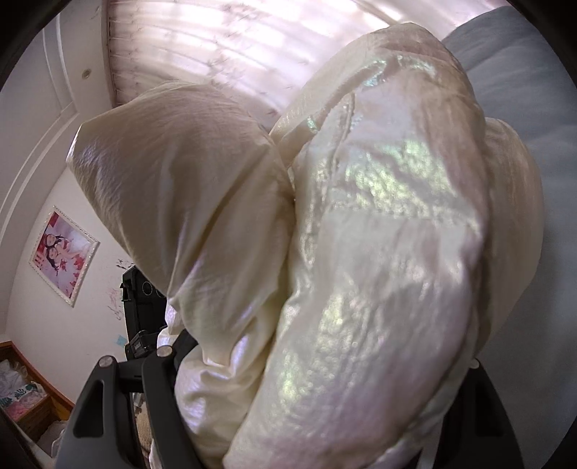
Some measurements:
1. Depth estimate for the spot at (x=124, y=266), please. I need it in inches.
Maybe 48.7 inches.
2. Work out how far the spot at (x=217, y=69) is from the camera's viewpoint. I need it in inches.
38.3 inches, roughly.
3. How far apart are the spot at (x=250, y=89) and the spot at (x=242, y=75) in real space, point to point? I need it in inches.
approx 4.5 inches
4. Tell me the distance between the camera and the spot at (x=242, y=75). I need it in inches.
Looks like 39.3 inches.
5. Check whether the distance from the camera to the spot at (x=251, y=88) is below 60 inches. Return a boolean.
True
